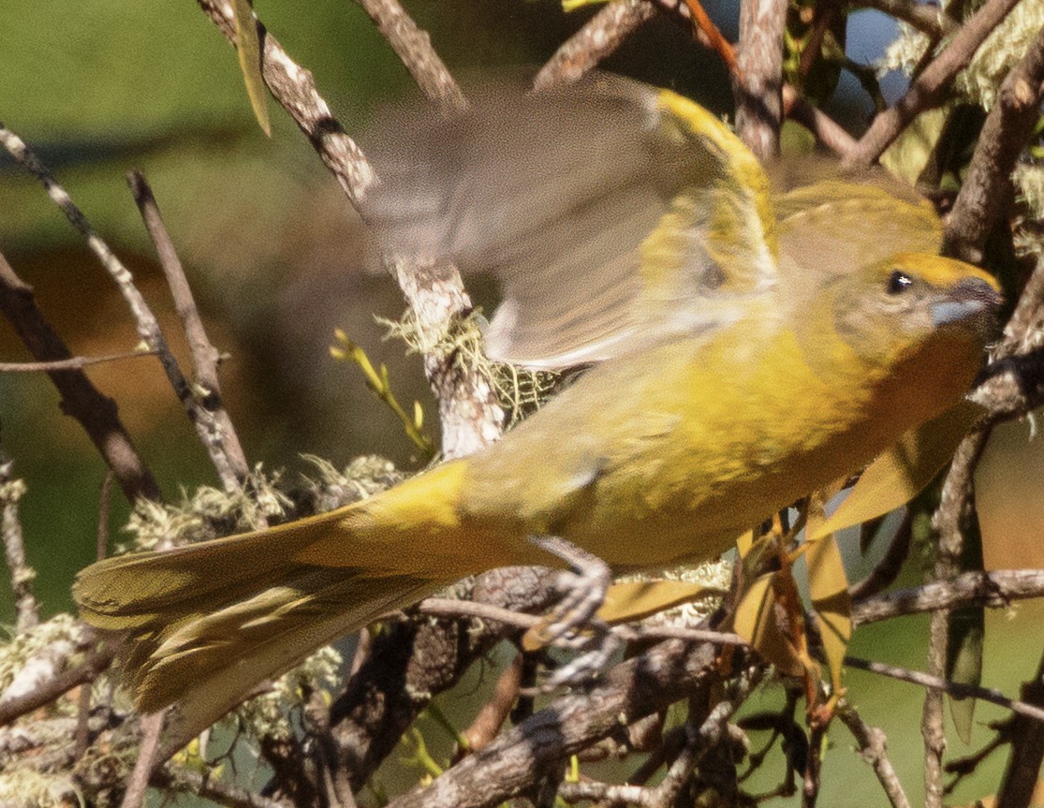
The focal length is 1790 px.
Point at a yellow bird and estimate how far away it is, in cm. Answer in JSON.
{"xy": [663, 396], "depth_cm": 30.7}
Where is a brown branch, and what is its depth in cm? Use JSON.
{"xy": [199, 346], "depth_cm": 36.4}
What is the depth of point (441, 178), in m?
0.29
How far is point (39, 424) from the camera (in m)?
0.42
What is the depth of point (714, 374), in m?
0.30
